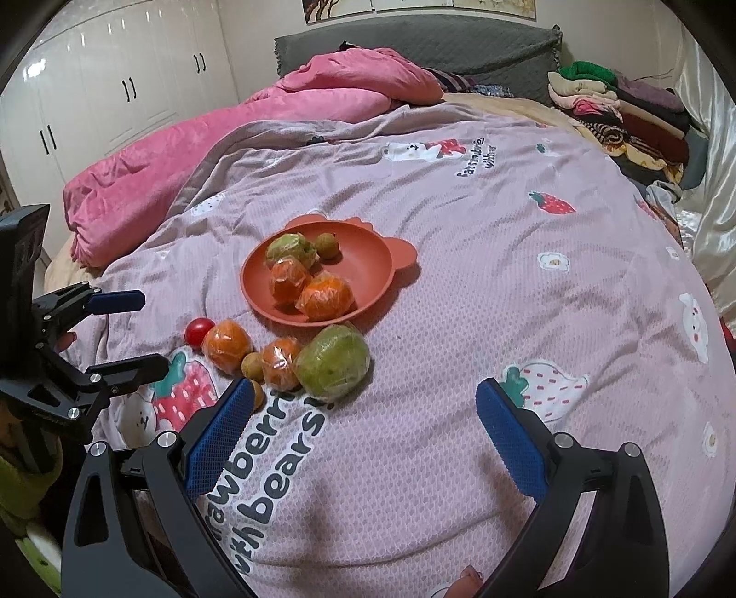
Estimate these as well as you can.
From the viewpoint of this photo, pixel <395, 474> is 14 cm away.
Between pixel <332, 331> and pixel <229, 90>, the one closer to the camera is pixel <332, 331>.
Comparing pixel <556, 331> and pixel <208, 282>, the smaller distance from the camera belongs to pixel <556, 331>.
